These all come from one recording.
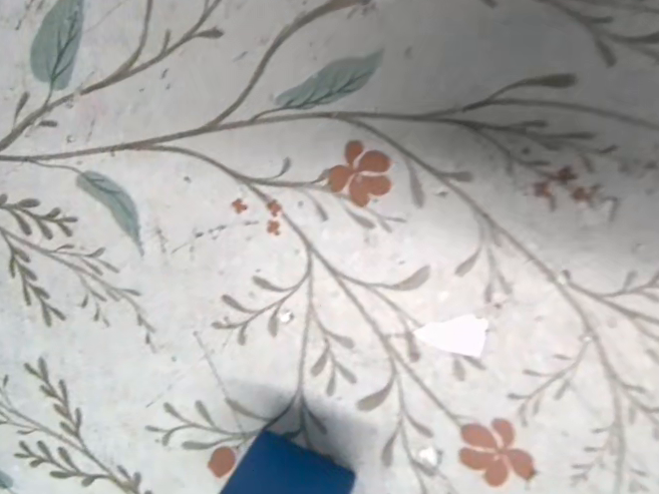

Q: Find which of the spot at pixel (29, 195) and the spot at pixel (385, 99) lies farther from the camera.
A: the spot at pixel (29, 195)
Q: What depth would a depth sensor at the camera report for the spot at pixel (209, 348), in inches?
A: 7.6 inches
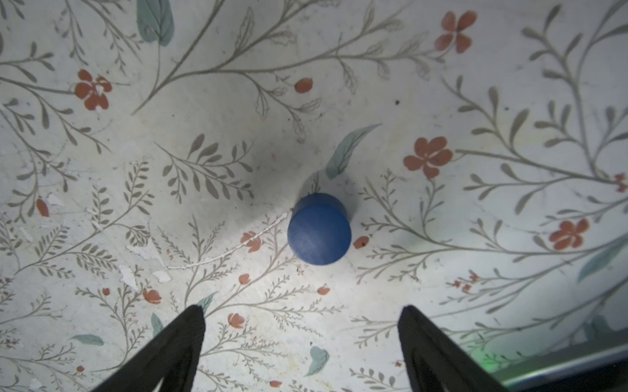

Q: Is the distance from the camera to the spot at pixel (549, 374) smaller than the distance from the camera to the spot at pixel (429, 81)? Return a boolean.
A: false
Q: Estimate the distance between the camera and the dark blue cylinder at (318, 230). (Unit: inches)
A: 4.0 inches
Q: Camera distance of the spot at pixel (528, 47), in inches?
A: 3.6 inches
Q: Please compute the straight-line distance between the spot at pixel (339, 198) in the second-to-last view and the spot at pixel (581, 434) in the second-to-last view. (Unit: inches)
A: 3.1 inches
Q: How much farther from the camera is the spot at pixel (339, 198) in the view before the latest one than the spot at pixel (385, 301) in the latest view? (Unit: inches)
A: 1.4 inches
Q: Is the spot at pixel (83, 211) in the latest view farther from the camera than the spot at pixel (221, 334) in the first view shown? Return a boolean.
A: false
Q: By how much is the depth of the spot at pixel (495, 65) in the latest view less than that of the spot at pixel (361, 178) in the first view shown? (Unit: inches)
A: 2.8 inches
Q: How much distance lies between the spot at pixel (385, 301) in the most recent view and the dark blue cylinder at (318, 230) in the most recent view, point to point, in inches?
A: 2.5 inches
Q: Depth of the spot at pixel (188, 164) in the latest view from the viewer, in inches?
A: 4.4 inches
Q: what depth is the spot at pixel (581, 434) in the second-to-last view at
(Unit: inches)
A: 6.6 inches
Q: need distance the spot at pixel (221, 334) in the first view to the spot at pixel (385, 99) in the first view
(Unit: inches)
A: 3.0 inches
